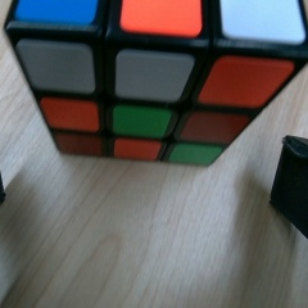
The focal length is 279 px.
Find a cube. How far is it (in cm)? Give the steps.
Location: (153, 77)
Endpoints: (28, 82), (287, 82)
Apparent span = 287 - 28 = 259 px
True span ≈ 5.1 cm
Depth = focal length * true span / apparent span = 279 * 5.1 / 259 = 5.5 cm
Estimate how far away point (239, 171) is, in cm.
9.8
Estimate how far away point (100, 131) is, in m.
0.081
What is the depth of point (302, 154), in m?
0.072
